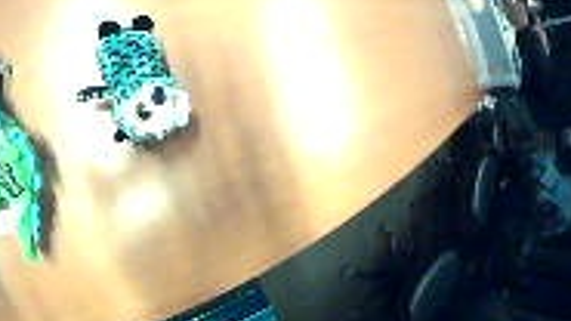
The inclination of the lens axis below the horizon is 62 degrees.
